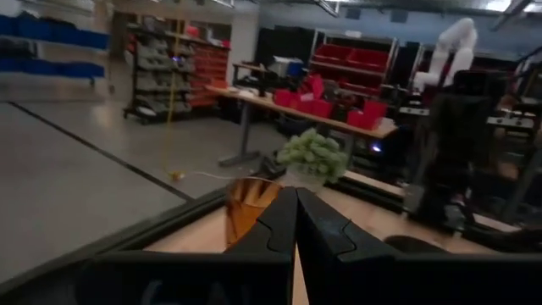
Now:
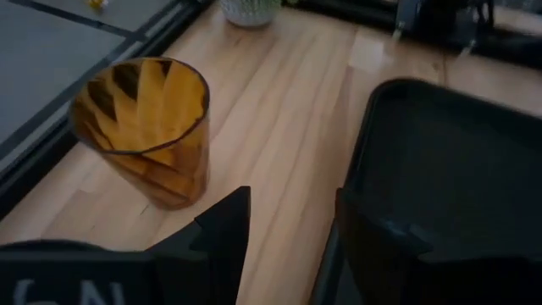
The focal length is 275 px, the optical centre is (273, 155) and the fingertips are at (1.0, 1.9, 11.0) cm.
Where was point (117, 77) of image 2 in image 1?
[245, 182]
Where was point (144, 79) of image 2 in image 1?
[255, 187]
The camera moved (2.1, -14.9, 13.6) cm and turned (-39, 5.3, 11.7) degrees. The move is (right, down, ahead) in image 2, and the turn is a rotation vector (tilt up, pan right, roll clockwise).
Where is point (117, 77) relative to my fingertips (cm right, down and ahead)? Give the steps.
Same point in image 1: (245, 182)
Lens distortion: small
With the camera's turn undone = (245, 182) rotated by (39, -5.3, -11.7) degrees = (195, -16)
Parallax in y = -16 − 77 = -93 px
Pixels from centre = -16 − 155 = -171 px
Depth = (focal length × move down − pixels from centre × move ahead) ÷ parallax = (275 × (-14.9) − (-171) × 13.6) ÷ (-93) = (-4097.5 − (-2325.6)) ÷ (-93) = -1771.9 ÷ (-93) = 19.1 cm
Right of the camera = (x − centre x) × depth ÷ focal length = (117 − 273) × 19.1 ÷ 275 = -10.8 cm
Down from the camera = (y − centre y) × depth ÷ focal length = (77 − 155) × 19.1 ÷ 275 = -5.4 cm
Offset = (right, down, depth) − fingertips = (-10.8, -5.4, 19.1) − (1.0, 1.9, 11.0) = (-11.8, -7.3, 8.1) cm
Would closing now pinch that exact spot? no
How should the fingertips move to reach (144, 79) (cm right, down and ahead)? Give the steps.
Same point in image 1: (255, 187)
Lens distortion: small
With the camera's turn undone = (255, 187) rotated by (39, -5.3, -11.7) degrees = (209, -11)
Parallax in y = -11 − 79 = -90 px
Pixels from centre = -11 − 155 = -166 px
Depth = (focal length × move down − pixels from centre × move ahead) ÷ parallax = (275 × (-14.9) − (-166) × 13.6) ÷ (-90) = (-4097.5 − (-2257.6)) ÷ (-90) = -1839.9 ÷ (-90) = 20.4 cm
Right of the camera = (x − centre x) × depth ÷ focal length = (144 − 273) × 20.4 ÷ 275 = -9.6 cm
Down from the camera = (y − centre y) × depth ÷ focal length = (79 − 155) × 20.4 ÷ 275 = -5.6 cm
Offset = (right, down, depth) − fingertips = (-9.6, -5.6, 20.4) − (1.0, 1.9, 11.0) = (-10.6, -7.5, 9.4) cm
Would closing now pinch that exact spot? no
